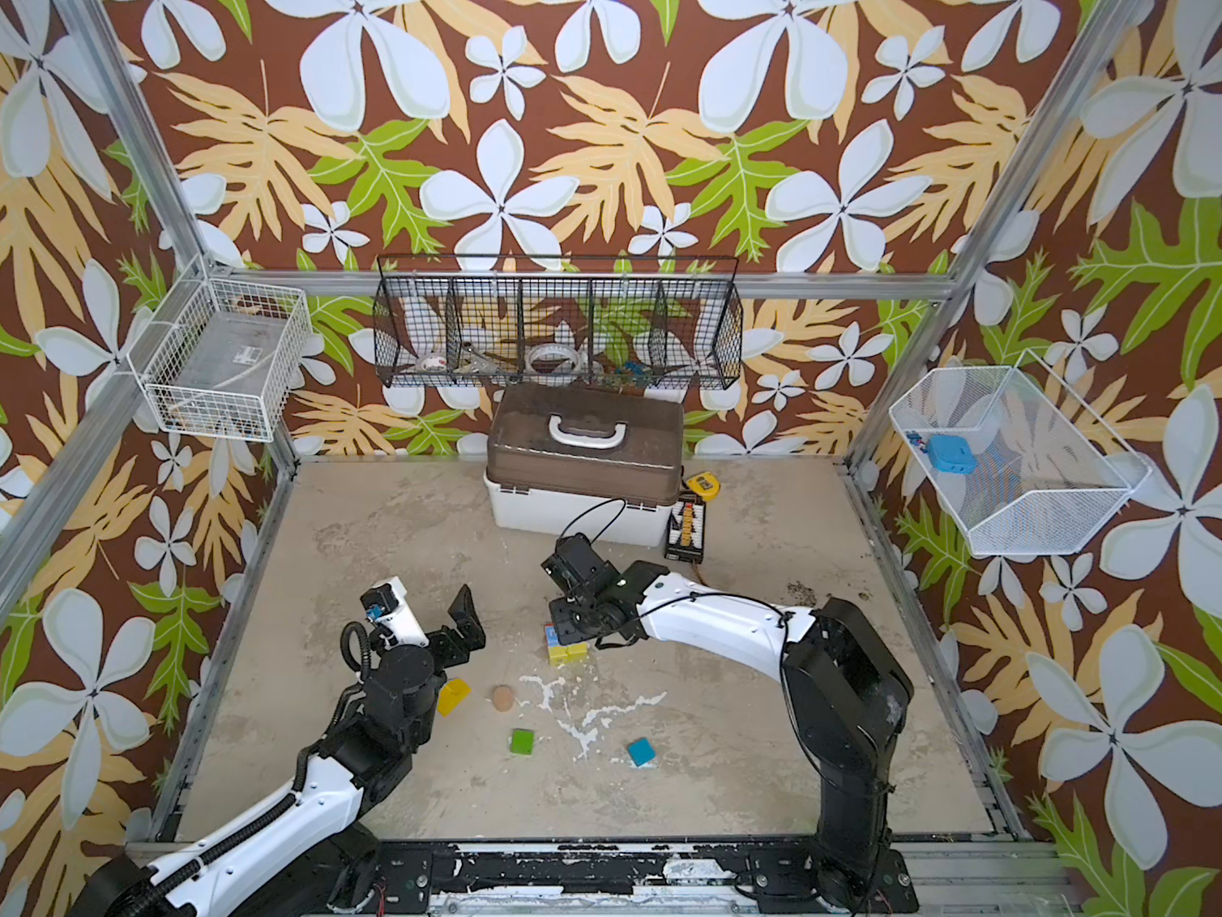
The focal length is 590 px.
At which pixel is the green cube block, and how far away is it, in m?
(522, 740), 0.871 m
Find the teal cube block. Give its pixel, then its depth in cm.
(642, 752), 86.3 cm
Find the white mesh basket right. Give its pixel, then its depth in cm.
(1048, 474), 79.2 cm
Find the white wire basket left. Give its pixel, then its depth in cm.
(227, 358), 87.3 cm
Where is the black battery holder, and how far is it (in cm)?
(686, 525), 110.3 cm
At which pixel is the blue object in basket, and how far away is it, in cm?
(951, 453), 87.0 cm
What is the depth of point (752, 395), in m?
1.152
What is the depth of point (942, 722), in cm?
89.6
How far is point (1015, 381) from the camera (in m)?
0.843
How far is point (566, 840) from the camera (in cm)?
80.4
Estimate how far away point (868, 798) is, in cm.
55.8
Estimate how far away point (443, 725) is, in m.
0.895
